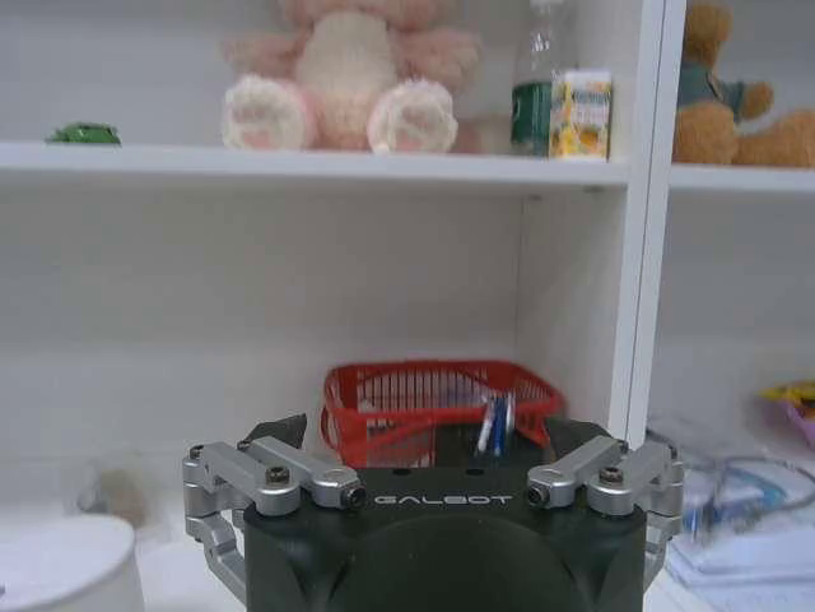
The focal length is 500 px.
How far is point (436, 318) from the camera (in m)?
0.659
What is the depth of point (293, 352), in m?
0.640
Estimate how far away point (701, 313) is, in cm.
71.0
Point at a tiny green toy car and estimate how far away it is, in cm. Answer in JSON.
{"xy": [84, 133], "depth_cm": 39.3}
